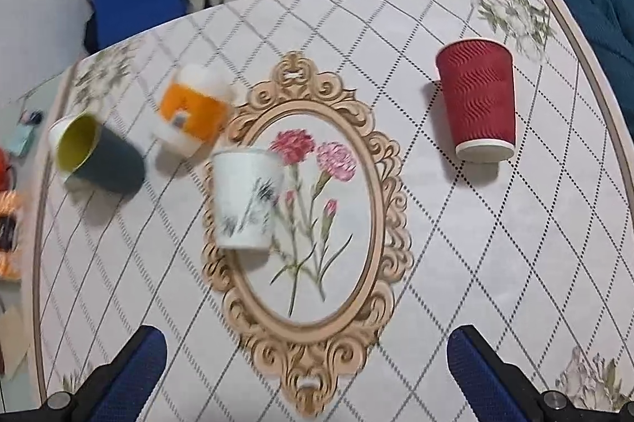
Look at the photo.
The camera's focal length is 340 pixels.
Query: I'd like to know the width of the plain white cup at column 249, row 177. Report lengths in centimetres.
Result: 6.1 centimeters.
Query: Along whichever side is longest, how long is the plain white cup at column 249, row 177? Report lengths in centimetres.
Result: 9.2 centimeters.
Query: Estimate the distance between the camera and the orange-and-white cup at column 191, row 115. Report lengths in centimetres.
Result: 33.1 centimeters.
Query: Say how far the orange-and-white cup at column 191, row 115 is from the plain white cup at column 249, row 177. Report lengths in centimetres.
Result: 10.7 centimeters.
